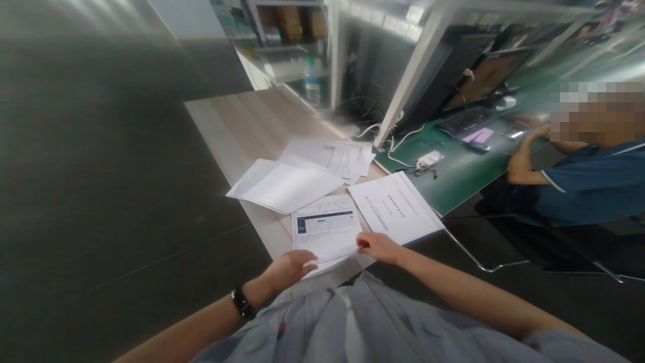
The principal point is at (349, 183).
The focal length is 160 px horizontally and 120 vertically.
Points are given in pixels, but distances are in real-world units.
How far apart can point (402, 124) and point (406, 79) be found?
23.2cm

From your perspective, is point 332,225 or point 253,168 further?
point 253,168

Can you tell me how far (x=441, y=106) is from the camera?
27.75 inches

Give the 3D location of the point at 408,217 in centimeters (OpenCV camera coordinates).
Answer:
(20.5, 15.8, 55.1)

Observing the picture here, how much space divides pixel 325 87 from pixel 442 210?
0.851 meters

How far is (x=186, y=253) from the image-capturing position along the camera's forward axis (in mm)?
1106

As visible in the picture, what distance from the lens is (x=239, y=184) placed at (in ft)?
1.819

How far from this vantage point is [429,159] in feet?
2.184

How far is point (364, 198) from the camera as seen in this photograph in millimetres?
572

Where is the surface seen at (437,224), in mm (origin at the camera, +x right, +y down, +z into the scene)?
(300, 186, 540)

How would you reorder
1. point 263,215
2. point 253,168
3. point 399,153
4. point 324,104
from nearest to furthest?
point 263,215
point 253,168
point 399,153
point 324,104

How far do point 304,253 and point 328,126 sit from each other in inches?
26.10

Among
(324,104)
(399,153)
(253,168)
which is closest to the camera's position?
(253,168)

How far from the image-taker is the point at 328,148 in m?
0.674

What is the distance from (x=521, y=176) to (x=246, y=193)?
3.413 ft

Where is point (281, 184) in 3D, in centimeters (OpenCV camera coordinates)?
(-24.1, 0.7, 56.8)

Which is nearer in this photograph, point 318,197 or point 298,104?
point 318,197

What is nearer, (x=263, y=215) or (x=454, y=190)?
(x=263, y=215)

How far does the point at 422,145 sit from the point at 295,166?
0.570 meters

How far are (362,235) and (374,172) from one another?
341 mm

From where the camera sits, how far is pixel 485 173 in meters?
0.677

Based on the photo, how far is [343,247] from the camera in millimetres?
473

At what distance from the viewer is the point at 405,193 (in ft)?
1.939
